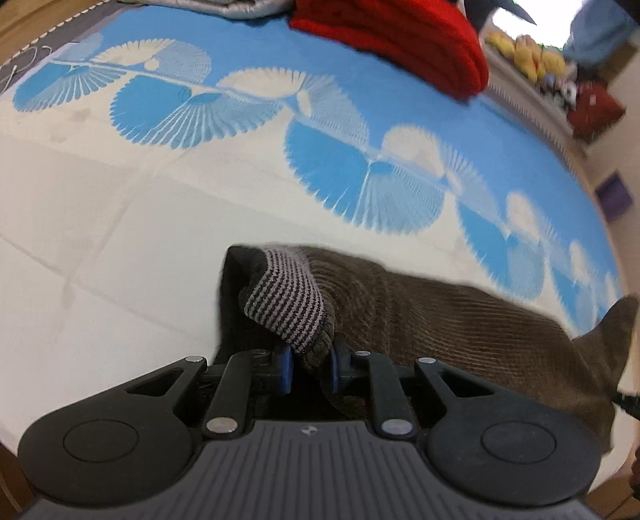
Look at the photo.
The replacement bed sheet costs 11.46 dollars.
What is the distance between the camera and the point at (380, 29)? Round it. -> 0.56m
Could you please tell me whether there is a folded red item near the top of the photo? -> Yes, there is.
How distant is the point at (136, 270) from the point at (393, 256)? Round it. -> 0.30m
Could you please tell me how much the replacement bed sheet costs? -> The replacement bed sheet costs 11.46 dollars.
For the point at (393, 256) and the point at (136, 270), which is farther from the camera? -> the point at (393, 256)
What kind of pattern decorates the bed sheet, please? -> Fan-like or shell-like shapes
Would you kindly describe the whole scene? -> A black gripper is at a dark brown ribbed garment lying on a bed with a blue and white sheet. A folded red item rests on the far side of the bed. Plush-looking yellow items and other objects are gathered near a bright area in the background.
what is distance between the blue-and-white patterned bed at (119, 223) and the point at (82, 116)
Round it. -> 0.24m
